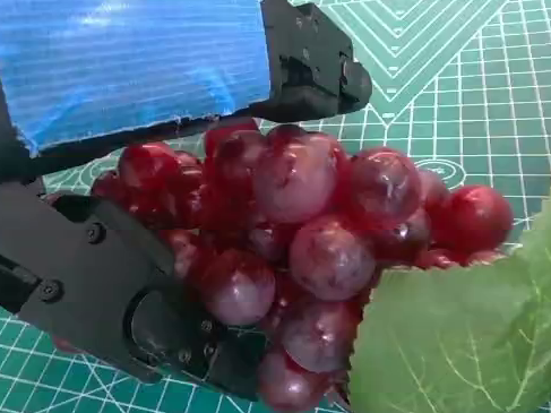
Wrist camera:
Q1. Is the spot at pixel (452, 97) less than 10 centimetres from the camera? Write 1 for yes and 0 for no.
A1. 0

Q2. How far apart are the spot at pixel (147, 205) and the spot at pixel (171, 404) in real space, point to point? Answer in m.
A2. Approx. 0.066 metres

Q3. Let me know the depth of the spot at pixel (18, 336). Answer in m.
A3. Approx. 0.175 metres

